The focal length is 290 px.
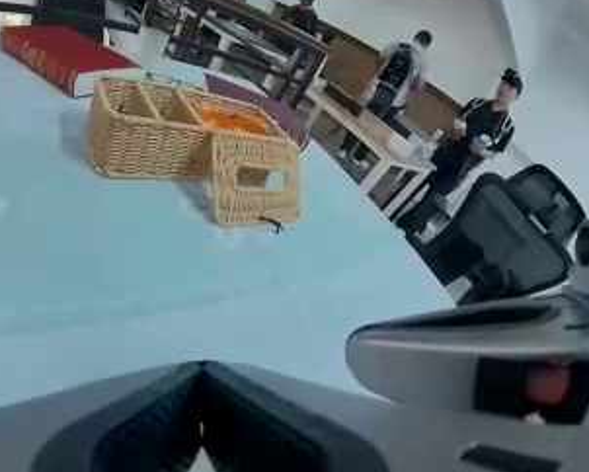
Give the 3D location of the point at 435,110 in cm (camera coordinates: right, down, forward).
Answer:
(232.8, -192.8, 453.7)

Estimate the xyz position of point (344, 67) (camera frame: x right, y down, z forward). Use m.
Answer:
(1.029, -3.001, 5.030)

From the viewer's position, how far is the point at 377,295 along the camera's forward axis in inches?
19.30

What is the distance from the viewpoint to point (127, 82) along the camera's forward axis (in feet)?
1.11

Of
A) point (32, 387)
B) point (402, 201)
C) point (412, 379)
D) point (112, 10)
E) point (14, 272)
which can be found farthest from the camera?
point (112, 10)

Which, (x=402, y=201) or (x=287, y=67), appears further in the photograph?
(x=402, y=201)

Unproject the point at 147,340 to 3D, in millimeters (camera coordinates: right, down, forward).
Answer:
(-121, 93, 223)

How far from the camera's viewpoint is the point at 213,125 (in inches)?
17.07

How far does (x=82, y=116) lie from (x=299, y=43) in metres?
1.28

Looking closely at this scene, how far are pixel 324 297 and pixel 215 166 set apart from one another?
22.7cm

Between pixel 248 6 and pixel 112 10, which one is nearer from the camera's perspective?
pixel 248 6

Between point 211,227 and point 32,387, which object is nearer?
point 32,387

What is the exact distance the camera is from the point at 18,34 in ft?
1.07

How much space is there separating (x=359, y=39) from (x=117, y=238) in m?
5.86

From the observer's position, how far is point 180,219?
34.2cm

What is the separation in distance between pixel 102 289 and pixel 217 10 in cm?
121.0

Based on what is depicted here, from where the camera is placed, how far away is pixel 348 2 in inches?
183.70

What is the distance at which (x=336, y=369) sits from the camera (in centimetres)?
33.6

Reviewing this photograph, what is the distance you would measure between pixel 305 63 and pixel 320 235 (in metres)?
1.39

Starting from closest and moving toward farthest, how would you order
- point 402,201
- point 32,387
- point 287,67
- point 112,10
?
point 32,387 < point 287,67 < point 402,201 < point 112,10

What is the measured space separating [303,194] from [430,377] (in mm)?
495

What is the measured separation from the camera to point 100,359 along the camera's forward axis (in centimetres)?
18.7

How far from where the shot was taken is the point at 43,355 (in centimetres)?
15.8
